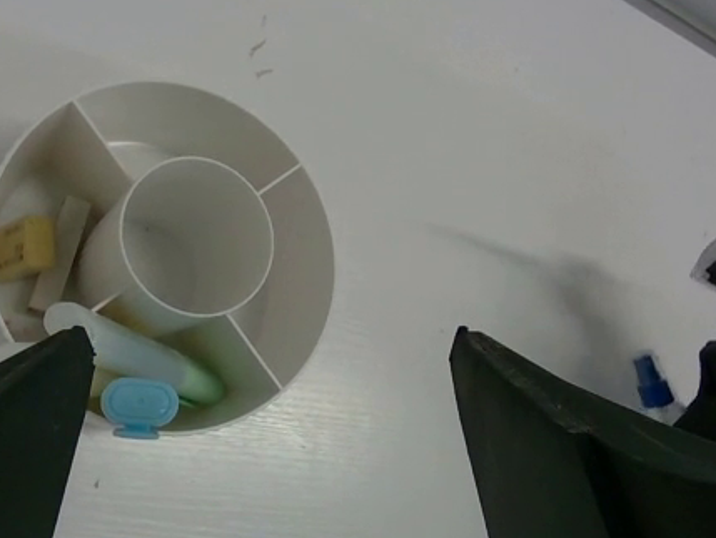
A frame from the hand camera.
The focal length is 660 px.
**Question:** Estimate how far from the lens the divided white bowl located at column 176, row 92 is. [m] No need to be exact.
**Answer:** 0.28 m.

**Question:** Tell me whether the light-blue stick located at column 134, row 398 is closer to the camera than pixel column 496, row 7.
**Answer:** Yes.

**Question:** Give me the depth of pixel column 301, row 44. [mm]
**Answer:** 434 mm.

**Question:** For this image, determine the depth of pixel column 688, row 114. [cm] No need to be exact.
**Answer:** 68 cm.

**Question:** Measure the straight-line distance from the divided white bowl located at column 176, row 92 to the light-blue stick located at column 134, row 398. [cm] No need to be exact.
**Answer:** 15 cm.

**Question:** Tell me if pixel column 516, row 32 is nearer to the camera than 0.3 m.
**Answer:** No.

